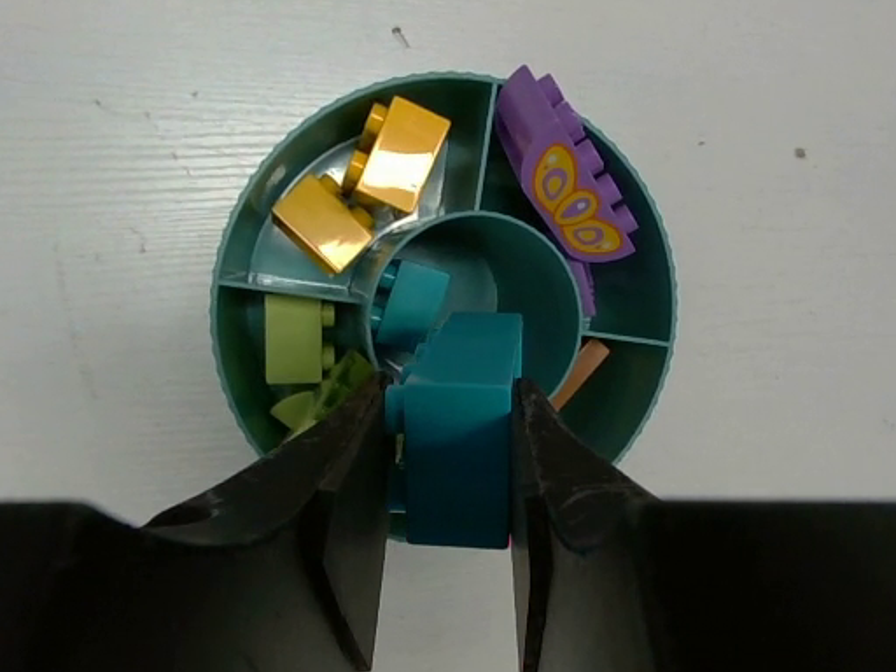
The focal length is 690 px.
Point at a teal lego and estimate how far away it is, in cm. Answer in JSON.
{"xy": [448, 405], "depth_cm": 12.9}
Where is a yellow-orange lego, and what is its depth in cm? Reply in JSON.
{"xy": [403, 137], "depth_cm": 21.0}
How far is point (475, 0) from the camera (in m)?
0.305
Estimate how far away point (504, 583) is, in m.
0.330
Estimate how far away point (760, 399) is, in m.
0.352
